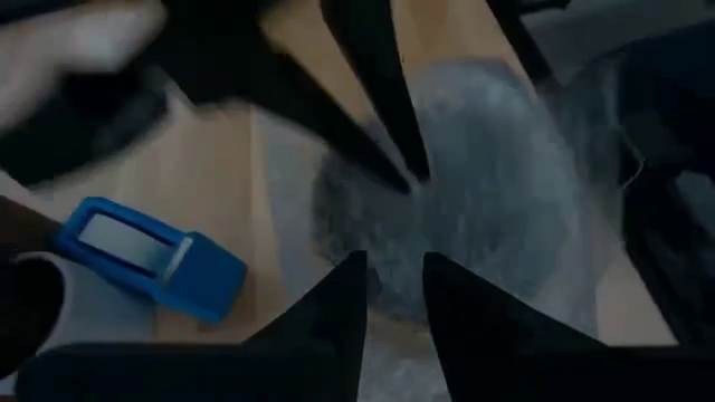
distance camera the surface at (692, 274)
20.4 centimetres.

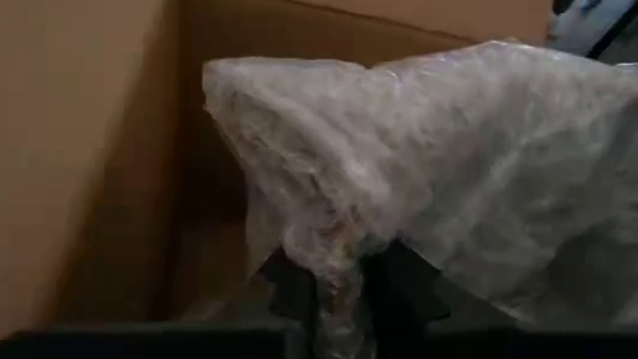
distance camera the surface at (440, 256)
11.1 centimetres.

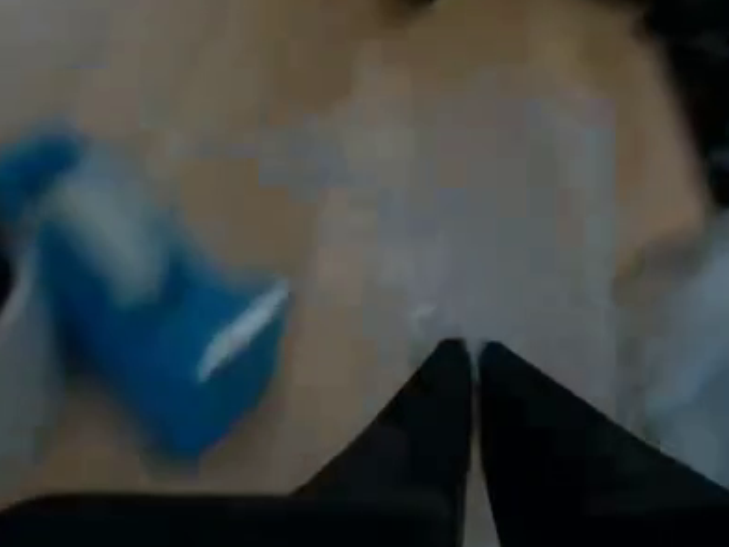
distance camera the surface at (192, 426)
20.2 centimetres.

